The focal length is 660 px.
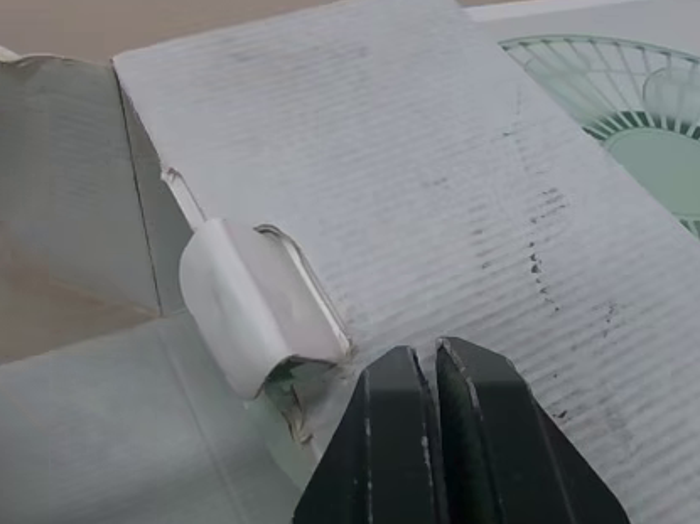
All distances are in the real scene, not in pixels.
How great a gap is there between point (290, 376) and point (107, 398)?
10.4 centimetres

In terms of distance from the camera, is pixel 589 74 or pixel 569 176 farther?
pixel 589 74

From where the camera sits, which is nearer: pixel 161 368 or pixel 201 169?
pixel 201 169

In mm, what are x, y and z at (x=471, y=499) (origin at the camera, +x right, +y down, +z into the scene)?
(13, 25, 67)

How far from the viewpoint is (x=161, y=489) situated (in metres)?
0.17

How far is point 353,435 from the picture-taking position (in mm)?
77

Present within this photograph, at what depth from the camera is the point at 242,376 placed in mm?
100

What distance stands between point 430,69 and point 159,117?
0.06 m

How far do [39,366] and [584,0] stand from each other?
192mm

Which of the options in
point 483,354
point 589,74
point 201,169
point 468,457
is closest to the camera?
point 468,457

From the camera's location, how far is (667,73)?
0.570 feet

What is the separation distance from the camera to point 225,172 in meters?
0.13

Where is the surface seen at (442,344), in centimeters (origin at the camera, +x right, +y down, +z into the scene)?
(1.4, 1.3, 9.9)

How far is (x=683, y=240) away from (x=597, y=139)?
0.03 meters

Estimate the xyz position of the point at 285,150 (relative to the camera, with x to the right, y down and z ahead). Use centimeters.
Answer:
(-1.3, -2.2, 13.2)

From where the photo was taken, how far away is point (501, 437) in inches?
2.74

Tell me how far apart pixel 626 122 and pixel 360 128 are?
65 millimetres

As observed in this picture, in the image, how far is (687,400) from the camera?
0.10 meters

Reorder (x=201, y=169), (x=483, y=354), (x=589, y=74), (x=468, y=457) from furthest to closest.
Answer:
(x=589, y=74), (x=201, y=169), (x=483, y=354), (x=468, y=457)

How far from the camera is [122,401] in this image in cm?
18.3

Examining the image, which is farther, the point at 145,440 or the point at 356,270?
the point at 145,440

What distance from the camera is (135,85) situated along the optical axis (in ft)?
0.46
